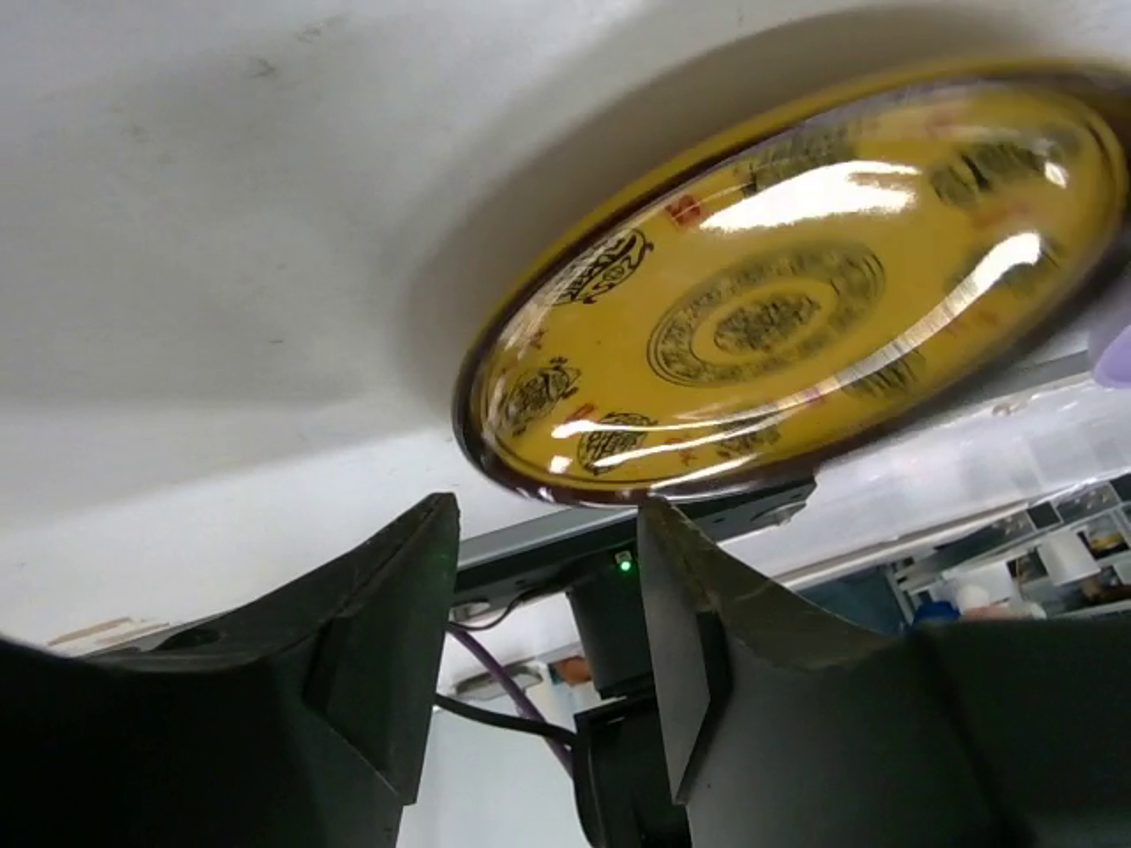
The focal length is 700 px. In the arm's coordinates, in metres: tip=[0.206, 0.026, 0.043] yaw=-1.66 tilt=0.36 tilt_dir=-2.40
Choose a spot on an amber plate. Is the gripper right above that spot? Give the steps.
Amber plate: at (796, 290)
Spot straight below the gripper: (519, 433)
Error right in the image ≈ 0.061 m
Error up in the image ≈ 0.026 m
Image right, in the arm's axes = (cos(yaw), sin(yaw)) = (cos(-1.66), sin(-1.66)) = (-0.089, -0.996)
Image up, in the arm's axes = (-sin(yaw), cos(yaw)) = (0.996, -0.089)
Move = error right × image right + error up × image up = 0.061 × (-0.089, -0.996) + 0.026 × (0.996, -0.089) = (0.020, -0.063) m
New position = tip + move = (0.206, 0.026) + (0.020, -0.063) = (0.226, -0.037) m
Distance to move = √(0.020² + (-0.063)²) = 0.066 m
Lined up (within 0.02 m)? 0.066 ≥ 0.02, so no
